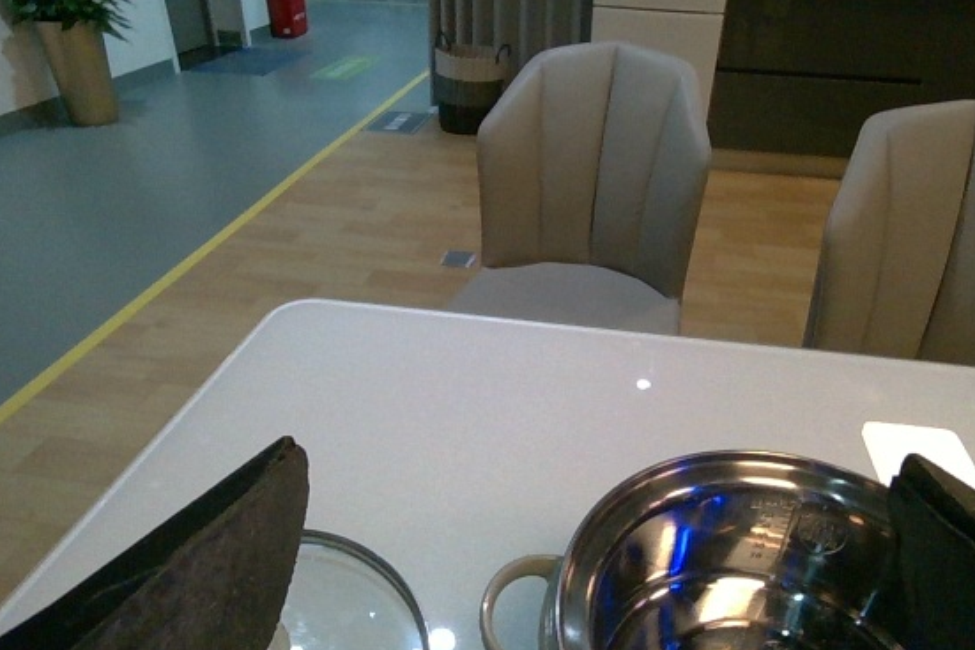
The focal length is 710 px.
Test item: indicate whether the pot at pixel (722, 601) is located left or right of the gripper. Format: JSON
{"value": "right"}

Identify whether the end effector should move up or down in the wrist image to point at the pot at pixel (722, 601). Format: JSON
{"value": "down"}

